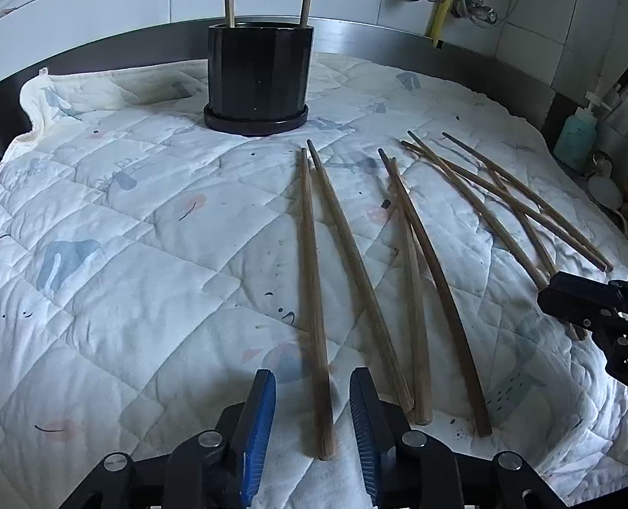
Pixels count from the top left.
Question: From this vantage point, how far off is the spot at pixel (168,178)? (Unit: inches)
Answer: 9.1in.

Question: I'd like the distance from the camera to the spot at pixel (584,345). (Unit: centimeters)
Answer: 15.8cm.

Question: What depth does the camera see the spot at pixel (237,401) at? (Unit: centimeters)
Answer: 12.0cm.

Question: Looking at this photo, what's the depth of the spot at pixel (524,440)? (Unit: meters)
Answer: 0.114m.

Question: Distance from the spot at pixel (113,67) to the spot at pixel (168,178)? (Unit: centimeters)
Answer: 27.2cm.

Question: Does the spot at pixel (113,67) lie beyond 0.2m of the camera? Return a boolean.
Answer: True

